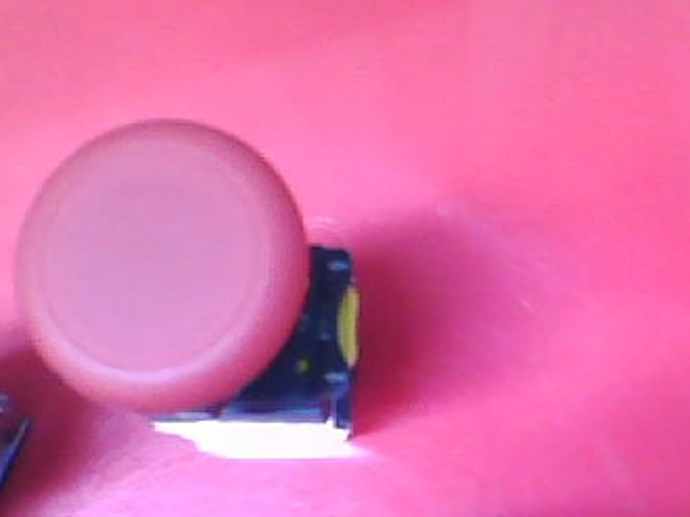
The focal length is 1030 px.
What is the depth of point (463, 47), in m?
0.216
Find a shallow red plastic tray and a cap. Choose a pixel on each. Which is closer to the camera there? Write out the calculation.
Shallow red plastic tray: at (657, 187), depth ~ 20.6 cm
Cap: at (162, 239), depth ~ 13.4 cm
Compare the depths: 13.4 < 20.6
Closer: cap
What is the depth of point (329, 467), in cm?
20.4
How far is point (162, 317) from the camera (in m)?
0.133
